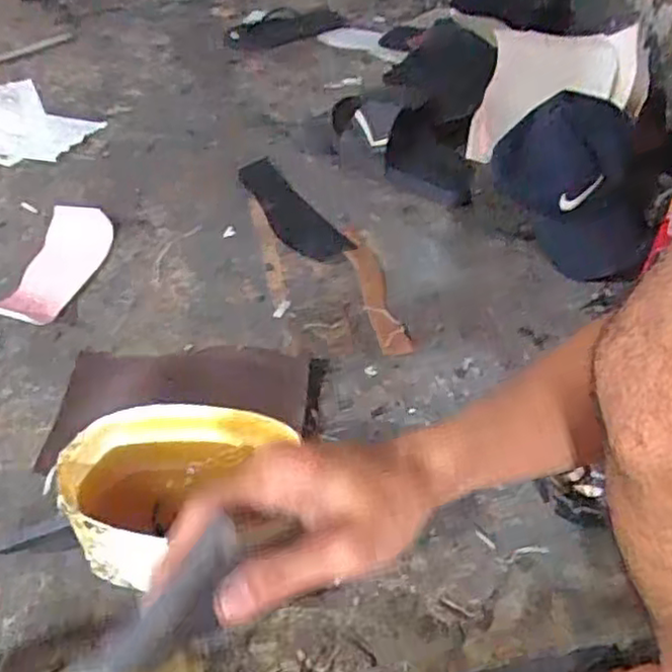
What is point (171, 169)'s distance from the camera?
3.343 feet

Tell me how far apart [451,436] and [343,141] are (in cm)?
75.1

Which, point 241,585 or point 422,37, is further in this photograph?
point 422,37

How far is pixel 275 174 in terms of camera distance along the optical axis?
1015 mm

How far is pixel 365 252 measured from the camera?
0.93m

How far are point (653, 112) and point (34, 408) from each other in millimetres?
888

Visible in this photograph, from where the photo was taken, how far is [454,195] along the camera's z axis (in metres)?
0.99

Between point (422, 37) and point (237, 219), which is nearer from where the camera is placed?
point (237, 219)

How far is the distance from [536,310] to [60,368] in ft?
1.88

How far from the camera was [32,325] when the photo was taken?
775mm

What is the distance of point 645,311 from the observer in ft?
0.80

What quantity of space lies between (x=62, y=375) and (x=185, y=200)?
1.085 ft

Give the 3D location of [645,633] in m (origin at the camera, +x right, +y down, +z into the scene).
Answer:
(0.266, 0.256, 0.592)

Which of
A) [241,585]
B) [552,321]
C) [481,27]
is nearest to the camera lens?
[241,585]

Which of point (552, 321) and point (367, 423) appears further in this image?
point (552, 321)

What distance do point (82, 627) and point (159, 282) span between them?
1.378ft

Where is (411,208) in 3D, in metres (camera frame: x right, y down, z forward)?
(0.108, -0.182, 0.987)

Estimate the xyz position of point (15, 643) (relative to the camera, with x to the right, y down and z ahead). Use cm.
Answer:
(-27.0, 25.9, 58.0)

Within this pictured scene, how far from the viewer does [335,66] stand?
1250 mm

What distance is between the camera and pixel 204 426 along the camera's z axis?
606 millimetres

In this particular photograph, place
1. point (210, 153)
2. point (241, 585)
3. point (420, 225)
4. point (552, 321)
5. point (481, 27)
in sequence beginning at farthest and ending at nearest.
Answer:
point (481, 27)
point (210, 153)
point (420, 225)
point (552, 321)
point (241, 585)

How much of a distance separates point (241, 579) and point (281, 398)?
1.514 feet

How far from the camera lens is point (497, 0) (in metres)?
1.51
